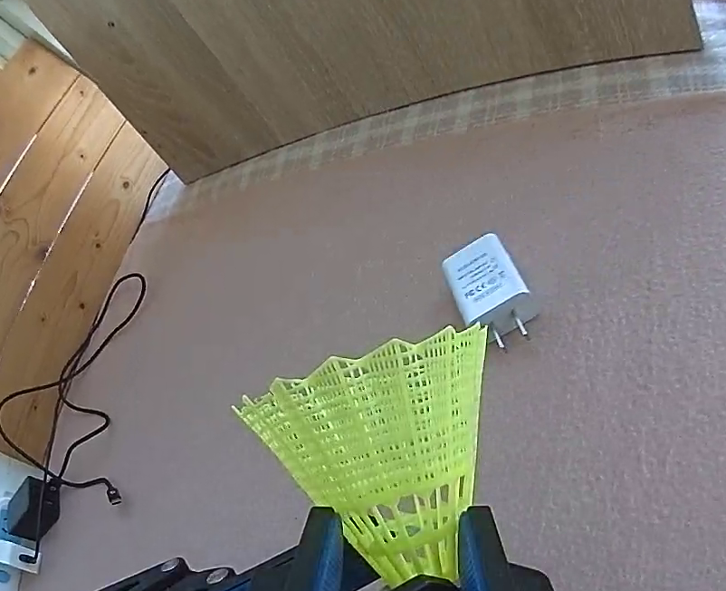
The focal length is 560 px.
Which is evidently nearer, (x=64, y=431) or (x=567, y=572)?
(x=567, y=572)

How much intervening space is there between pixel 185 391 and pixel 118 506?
117 millimetres

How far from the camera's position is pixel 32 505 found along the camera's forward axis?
45.3cm

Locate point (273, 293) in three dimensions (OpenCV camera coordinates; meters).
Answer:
(-0.067, -0.002, 0.419)

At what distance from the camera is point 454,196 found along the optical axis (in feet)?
1.166

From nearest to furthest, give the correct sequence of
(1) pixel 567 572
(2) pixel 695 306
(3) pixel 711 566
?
(3) pixel 711 566, (1) pixel 567 572, (2) pixel 695 306

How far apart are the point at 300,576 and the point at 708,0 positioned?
1.464ft

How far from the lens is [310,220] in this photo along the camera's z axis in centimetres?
44.0

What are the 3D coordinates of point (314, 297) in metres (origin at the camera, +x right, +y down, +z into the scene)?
(-0.033, 0.001, 0.386)

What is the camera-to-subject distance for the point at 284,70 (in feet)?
1.499

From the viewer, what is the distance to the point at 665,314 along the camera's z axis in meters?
0.232

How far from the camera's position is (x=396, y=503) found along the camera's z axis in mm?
109

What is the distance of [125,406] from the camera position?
0.476 meters

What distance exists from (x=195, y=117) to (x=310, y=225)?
0.215 meters

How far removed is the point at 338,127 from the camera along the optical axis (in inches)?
19.38

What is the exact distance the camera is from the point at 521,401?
255 mm

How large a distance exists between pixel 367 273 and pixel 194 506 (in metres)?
0.199

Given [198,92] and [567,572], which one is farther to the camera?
[198,92]

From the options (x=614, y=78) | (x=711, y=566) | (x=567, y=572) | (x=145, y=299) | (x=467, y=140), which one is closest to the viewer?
(x=711, y=566)

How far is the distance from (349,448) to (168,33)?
477mm

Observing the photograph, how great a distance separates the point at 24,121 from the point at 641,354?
67.3cm

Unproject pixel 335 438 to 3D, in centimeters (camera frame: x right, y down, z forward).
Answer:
(-0.6, 3.1, 12.1)
